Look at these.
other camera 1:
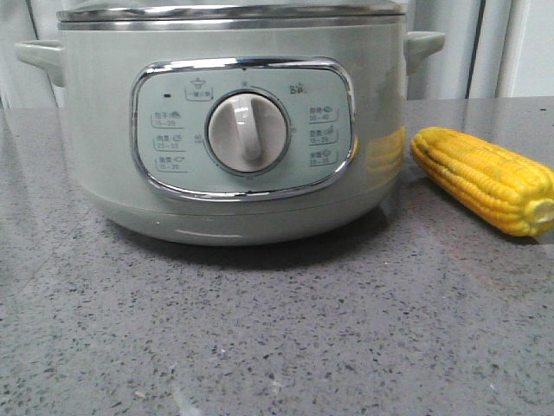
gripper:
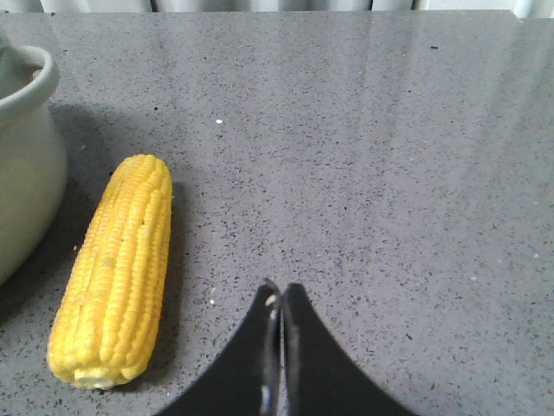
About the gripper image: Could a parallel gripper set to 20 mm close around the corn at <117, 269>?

nope

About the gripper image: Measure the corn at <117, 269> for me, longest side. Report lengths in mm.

Looks like 152 mm.

